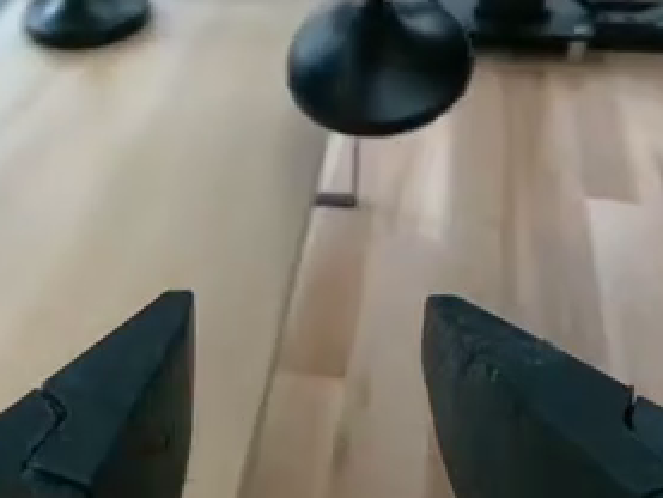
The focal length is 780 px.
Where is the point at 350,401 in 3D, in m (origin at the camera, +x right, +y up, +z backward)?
(0.008, -0.078, -0.407)

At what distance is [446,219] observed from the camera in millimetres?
515

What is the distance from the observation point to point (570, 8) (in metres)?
0.688

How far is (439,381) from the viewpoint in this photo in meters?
0.102

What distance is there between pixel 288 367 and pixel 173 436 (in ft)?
1.107

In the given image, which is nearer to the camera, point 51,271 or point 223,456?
point 223,456

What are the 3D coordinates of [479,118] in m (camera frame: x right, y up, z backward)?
(0.111, 0.100, -0.603)

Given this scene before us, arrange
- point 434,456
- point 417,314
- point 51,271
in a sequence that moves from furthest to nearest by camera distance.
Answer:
1. point 417,314
2. point 434,456
3. point 51,271

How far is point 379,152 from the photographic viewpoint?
0.571m

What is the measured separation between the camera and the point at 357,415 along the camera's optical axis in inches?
15.77

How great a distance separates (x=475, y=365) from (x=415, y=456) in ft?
1.005

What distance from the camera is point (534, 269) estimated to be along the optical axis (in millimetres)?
481

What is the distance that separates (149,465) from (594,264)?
0.445 meters

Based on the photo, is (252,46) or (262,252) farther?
(252,46)

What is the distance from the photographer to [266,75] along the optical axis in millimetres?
365

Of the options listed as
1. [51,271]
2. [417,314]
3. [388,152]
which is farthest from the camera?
[388,152]

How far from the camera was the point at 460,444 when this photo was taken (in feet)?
0.315

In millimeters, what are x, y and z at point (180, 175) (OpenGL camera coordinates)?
(-61, 29, -306)

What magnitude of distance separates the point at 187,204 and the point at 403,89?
0.091 meters

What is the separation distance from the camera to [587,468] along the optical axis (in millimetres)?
70

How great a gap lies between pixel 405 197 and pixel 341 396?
0.563ft

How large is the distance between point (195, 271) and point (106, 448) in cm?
20.4

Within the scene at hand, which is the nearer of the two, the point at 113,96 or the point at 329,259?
the point at 113,96
